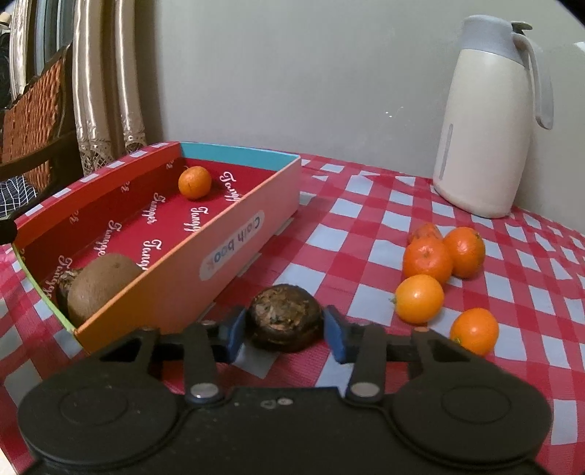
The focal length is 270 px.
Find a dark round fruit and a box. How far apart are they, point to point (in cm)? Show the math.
Dark round fruit: pixel (287, 317), depth ~ 14.1 cm
Box: pixel (234, 234), depth ~ 17.6 cm
Offset in the image plane ~ 5.7 cm
Depth offset = 17.6 - 14.1 = 3.5 cm
Distance = sqrt(offset in the image plane**2 + depth offset**2) = sqrt(5.7**2 + 3.5**2) = 6.7 cm
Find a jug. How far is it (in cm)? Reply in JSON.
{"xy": [486, 121], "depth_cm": 22.1}
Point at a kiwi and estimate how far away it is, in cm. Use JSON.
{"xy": [104, 281], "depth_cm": 12.2}
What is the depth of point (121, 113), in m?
0.527
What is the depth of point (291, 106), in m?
0.450
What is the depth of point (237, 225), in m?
0.175
